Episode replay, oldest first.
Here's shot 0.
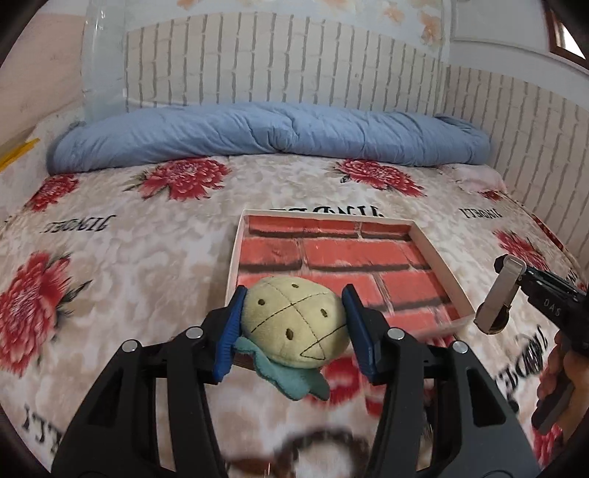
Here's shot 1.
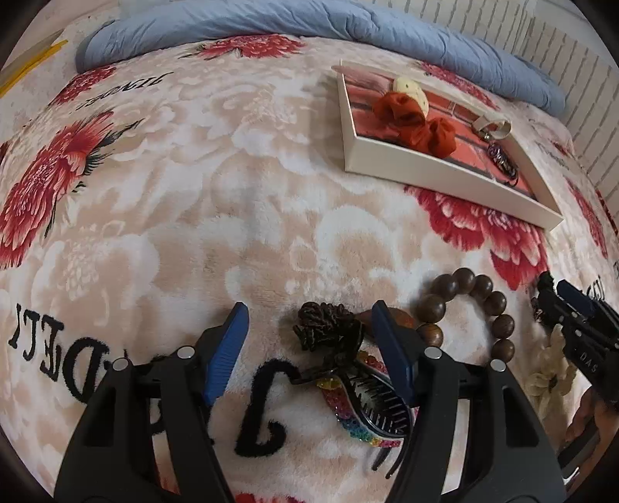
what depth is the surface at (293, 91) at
around 25.6 centimeters

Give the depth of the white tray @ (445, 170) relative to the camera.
around 16.6 centimeters

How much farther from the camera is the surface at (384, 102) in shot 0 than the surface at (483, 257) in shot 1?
88.2 centimeters

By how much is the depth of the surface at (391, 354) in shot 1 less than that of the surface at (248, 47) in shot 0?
68.9 centimeters

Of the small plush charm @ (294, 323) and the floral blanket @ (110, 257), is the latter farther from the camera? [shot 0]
yes

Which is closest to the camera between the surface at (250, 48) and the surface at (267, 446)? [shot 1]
the surface at (267, 446)

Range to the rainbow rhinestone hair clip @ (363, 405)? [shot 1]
around 9.1 centimeters

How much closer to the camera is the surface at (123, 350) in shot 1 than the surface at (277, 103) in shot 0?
71.4 centimeters

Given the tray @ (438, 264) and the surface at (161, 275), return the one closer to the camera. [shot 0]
the surface at (161, 275)

